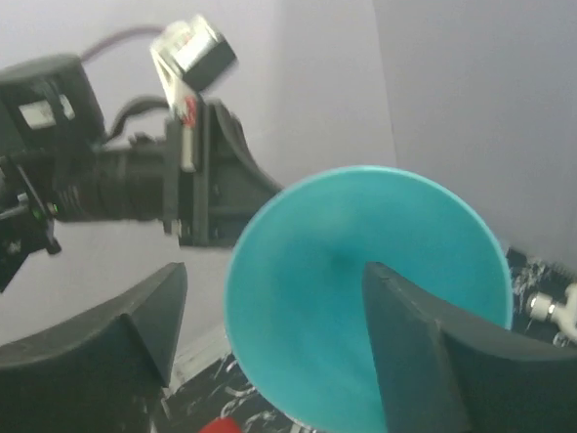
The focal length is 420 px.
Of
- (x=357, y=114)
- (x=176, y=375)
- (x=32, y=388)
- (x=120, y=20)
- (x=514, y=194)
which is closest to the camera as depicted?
(x=32, y=388)

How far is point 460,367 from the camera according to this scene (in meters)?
0.075

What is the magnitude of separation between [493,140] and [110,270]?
70.9 cm

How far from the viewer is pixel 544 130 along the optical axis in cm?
65.3

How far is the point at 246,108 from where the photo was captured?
750 millimetres

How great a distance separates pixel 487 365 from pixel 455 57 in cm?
76.2

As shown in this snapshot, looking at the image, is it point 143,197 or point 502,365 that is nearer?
point 502,365

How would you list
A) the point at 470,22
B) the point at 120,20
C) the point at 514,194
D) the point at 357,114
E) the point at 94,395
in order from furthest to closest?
1. the point at 357,114
2. the point at 514,194
3. the point at 470,22
4. the point at 120,20
5. the point at 94,395

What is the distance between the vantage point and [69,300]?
0.718 metres

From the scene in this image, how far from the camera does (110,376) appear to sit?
0.286 feet

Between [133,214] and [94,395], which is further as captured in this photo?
[133,214]

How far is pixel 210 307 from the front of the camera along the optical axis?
0.890 m

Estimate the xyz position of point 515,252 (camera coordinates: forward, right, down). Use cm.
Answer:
(81.7, 43.4, 6.9)

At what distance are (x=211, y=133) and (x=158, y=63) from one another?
6.4cm

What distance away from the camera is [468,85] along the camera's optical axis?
2.391 ft

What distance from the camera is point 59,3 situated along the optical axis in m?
0.553

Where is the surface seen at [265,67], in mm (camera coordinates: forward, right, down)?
(738, -41, -259)

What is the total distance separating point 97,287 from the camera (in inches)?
28.49

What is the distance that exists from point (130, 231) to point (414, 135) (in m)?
0.608

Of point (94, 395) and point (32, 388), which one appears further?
point (94, 395)

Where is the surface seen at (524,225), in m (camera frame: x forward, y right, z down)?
(0.781, 0.433, 0.016)

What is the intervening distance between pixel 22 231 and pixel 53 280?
1.506 feet

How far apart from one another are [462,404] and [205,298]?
2.740 ft
